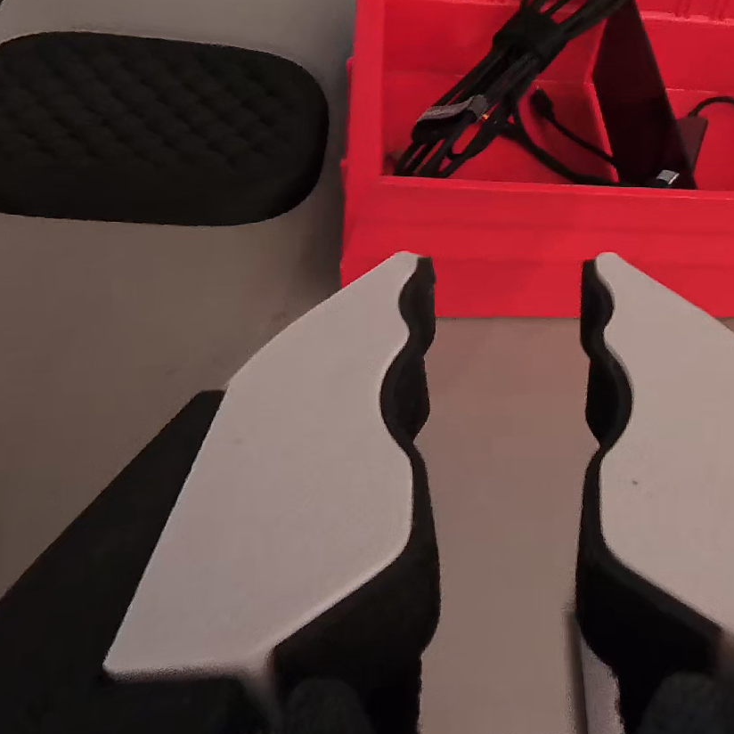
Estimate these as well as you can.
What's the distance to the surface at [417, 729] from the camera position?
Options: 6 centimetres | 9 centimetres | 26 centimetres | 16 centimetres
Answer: 26 centimetres
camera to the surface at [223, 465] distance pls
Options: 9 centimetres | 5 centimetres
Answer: 9 centimetres
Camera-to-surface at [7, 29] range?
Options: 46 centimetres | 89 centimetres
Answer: 46 centimetres
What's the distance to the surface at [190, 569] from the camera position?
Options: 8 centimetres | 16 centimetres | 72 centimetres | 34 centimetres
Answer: 8 centimetres
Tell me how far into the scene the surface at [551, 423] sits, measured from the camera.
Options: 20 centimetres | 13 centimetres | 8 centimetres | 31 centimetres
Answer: 31 centimetres
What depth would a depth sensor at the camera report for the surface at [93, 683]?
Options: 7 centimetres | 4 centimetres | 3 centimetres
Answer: 7 centimetres
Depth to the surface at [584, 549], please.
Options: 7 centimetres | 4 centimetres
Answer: 7 centimetres
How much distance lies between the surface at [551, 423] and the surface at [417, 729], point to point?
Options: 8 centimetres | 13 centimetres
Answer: 13 centimetres
